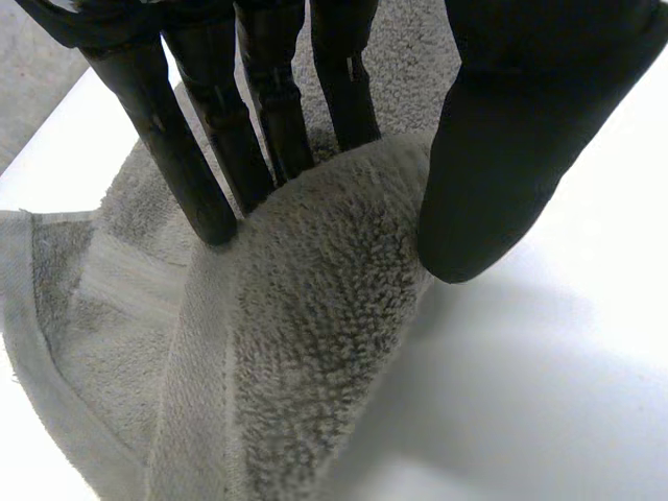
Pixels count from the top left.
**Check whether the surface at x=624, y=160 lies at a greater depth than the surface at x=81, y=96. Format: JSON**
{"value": false}

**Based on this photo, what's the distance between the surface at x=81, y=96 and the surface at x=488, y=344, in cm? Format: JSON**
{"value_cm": 68.1}

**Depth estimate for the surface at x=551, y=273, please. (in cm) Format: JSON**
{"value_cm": 16.3}

